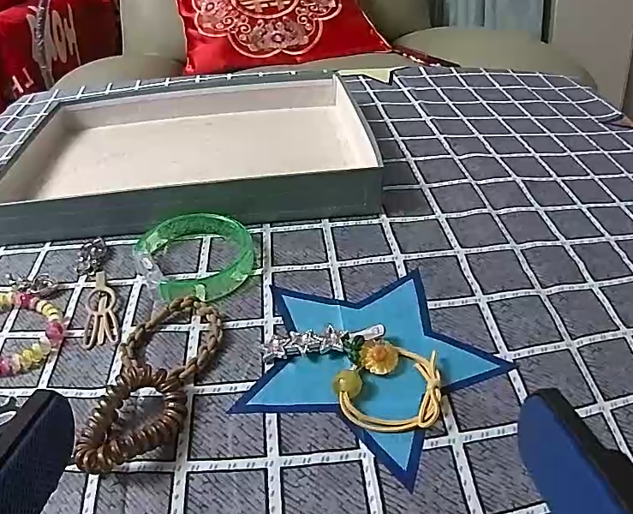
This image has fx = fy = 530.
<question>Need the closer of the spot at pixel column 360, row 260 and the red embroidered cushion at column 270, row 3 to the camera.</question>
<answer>Should be the spot at pixel column 360, row 260.</answer>
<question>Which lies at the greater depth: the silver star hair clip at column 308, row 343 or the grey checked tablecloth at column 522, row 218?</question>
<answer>The grey checked tablecloth is more distant.</answer>
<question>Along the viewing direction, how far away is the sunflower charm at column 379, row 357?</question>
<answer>Maybe 245 millimetres.</answer>
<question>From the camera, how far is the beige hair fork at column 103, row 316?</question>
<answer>Roughly 277 millimetres from the viewpoint.</answer>
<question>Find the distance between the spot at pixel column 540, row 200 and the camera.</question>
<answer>Its depth is about 370 millimetres.</answer>
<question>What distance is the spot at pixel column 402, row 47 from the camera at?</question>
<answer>971 millimetres from the camera.</answer>
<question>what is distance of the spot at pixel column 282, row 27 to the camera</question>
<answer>It's 973 millimetres away.</answer>
